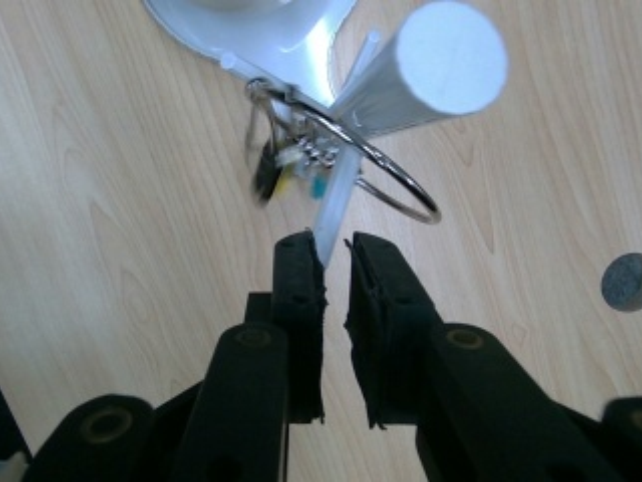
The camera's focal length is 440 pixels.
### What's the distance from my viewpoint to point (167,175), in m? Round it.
The camera is 0.33 m from point (167,175).

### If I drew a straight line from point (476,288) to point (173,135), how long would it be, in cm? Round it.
About 27 cm.

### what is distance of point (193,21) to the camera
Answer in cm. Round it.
It's about 30 cm away.

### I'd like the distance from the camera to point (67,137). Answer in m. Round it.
I'd say 0.31 m.

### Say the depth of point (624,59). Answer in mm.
Its depth is about 348 mm.

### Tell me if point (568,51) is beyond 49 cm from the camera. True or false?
false

